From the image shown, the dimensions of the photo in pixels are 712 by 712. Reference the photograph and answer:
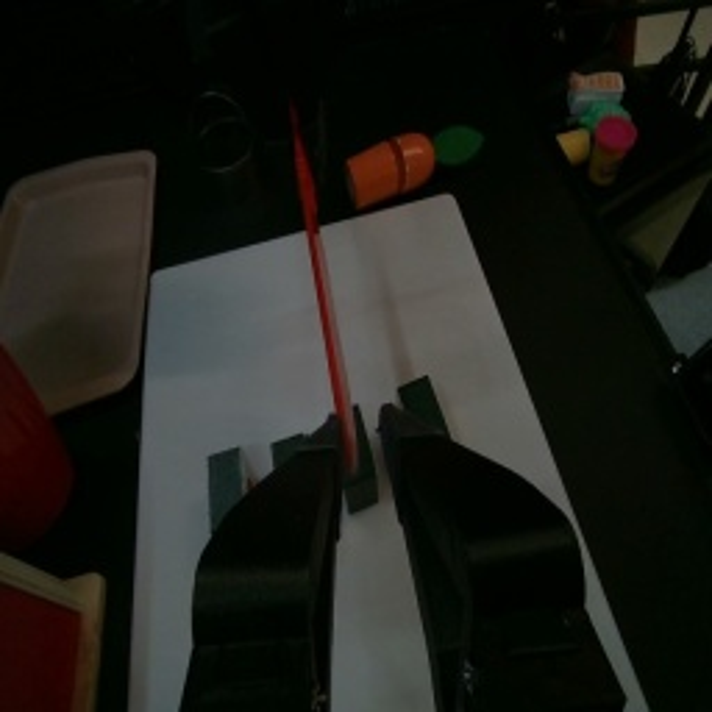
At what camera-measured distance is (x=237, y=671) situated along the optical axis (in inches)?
2.65

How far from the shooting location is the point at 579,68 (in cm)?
79.0

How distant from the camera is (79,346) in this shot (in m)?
0.344

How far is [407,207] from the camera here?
1.243 ft

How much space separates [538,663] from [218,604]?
0.051 m

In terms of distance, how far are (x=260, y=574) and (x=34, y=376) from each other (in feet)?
1.164

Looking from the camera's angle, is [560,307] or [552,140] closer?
[560,307]

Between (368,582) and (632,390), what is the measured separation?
0.645ft

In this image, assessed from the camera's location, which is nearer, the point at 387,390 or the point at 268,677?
the point at 268,677

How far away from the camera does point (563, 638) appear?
0.069 meters

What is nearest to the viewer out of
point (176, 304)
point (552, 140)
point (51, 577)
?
point (51, 577)

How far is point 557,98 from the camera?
2.427ft

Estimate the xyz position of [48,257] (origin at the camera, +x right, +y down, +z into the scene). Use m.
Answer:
(-0.290, -0.071, 0.398)

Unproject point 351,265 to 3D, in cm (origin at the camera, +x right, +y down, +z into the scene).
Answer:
(-0.5, -5.7, 35.4)

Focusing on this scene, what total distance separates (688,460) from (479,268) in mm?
166

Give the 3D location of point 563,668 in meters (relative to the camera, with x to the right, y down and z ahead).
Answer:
(0.032, 0.036, 0.066)

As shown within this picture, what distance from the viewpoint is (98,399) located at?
31.9 cm

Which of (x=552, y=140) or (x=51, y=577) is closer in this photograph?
(x=51, y=577)

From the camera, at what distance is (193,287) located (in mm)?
359

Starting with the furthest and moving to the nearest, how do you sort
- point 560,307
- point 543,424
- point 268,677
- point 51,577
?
point 560,307 → point 543,424 → point 51,577 → point 268,677

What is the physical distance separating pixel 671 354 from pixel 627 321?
0.032 metres

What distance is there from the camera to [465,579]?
74 millimetres

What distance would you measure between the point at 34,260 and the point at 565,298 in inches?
18.37
